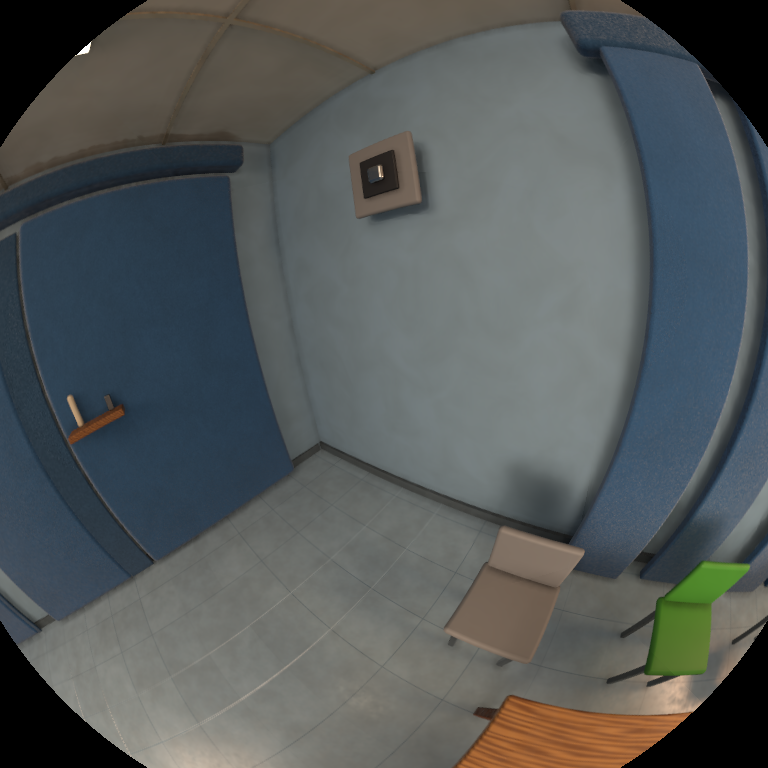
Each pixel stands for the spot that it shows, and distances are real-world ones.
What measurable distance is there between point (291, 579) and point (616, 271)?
262.1cm

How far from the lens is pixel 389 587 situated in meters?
1.436

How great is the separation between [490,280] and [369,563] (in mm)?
1941

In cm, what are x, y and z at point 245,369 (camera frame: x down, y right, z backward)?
(-12.1, -115.2, -206.0)

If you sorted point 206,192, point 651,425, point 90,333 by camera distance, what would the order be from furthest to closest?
1. point 206,192
2. point 90,333
3. point 651,425

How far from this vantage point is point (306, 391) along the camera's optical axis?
2724 millimetres

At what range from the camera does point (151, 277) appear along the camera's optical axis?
129.1cm

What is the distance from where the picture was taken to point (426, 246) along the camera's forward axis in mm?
1365

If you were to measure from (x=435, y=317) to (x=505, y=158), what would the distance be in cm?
97.8

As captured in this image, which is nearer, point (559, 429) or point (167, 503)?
point (559, 429)

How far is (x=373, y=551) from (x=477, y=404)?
1281 millimetres

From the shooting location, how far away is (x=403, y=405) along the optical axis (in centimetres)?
195.7

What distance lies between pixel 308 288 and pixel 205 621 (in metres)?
2.735

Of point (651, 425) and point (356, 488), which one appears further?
point (356, 488)

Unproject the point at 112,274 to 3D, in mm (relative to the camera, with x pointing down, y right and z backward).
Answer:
(-727, -1802, -1046)

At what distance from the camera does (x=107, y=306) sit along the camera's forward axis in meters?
1.072

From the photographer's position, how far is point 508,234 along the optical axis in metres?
1.072

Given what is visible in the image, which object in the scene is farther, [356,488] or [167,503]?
[356,488]

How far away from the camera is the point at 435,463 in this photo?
1.982 meters

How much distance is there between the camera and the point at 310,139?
4.767 ft

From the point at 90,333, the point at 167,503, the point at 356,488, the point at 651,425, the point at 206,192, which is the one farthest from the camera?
the point at 356,488

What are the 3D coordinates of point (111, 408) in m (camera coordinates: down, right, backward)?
(0.165, -1.837, -1.167)

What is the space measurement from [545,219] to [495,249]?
0.993 ft
